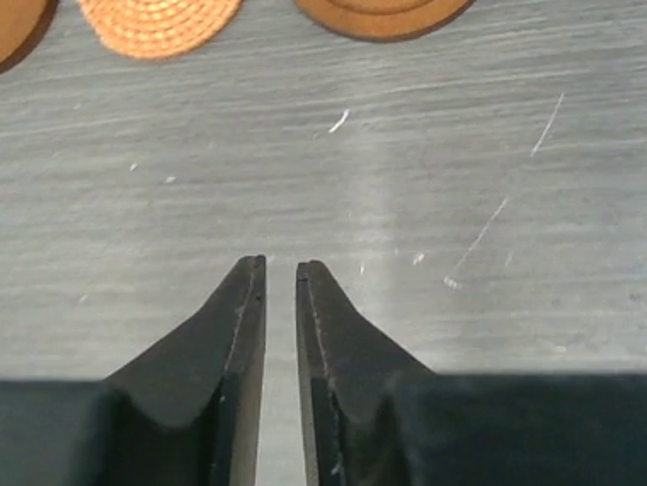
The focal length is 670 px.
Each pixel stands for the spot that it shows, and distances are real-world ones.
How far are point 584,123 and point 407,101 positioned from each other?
0.250 ft

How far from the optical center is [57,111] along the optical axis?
13.36 inches

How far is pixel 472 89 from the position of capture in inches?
11.73

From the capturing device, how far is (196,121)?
324mm

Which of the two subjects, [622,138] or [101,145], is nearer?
[622,138]

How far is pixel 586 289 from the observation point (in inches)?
11.38

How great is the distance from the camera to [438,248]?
301 millimetres

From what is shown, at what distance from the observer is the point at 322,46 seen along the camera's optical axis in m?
0.311

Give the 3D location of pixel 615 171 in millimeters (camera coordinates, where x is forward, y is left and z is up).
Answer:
(286, -123, 30)

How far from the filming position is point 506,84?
0.295 m

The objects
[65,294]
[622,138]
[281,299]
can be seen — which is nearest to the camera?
[622,138]

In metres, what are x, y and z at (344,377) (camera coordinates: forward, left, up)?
(0.083, -0.003, -0.016)

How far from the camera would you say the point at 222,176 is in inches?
12.64

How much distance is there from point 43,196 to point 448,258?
20.7 centimetres

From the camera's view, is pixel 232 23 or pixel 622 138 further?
pixel 232 23

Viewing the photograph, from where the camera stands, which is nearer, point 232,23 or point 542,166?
point 542,166

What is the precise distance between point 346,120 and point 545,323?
0.409ft

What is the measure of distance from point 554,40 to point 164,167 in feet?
0.625

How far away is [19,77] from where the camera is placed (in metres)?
0.344

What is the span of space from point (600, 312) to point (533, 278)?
30mm

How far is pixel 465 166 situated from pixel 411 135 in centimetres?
2.8

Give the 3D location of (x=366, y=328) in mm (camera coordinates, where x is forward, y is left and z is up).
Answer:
(102, -6, -13)

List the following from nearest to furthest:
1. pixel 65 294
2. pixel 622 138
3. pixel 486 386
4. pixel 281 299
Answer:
pixel 486 386 → pixel 622 138 → pixel 281 299 → pixel 65 294
